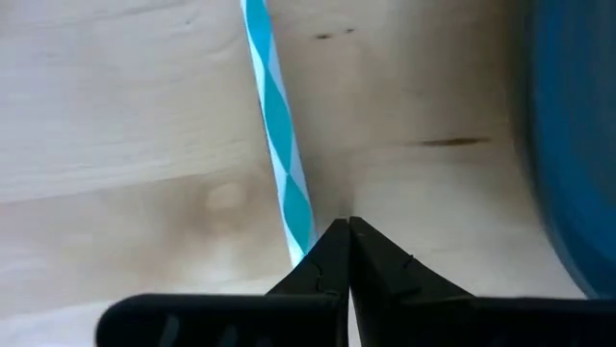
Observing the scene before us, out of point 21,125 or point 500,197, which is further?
point 500,197

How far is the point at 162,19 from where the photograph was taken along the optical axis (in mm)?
85

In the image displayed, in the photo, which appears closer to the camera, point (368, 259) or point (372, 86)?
point (368, 259)

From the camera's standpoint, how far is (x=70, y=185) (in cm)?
10.2

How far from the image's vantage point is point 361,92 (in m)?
0.096

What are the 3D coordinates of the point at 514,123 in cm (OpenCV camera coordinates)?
(6.8, -1.8, 10.3)

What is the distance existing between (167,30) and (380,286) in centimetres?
8.6

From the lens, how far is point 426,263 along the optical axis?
12.5 cm

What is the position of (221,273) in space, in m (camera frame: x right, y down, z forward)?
(-0.034, 0.037, 0.120)

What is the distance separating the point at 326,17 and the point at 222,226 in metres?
0.076

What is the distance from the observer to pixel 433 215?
4.56 inches

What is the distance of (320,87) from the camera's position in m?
0.095

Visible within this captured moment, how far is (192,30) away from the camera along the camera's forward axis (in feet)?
0.282

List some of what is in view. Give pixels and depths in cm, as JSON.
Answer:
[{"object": "teal-and-white striped stick", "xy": [279, 135], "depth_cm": 9.6}]

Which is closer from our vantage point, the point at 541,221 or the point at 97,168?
the point at 97,168

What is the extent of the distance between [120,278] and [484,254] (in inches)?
5.66

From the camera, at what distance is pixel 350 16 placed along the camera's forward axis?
0.287 ft

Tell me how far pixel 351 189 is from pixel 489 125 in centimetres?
5.0
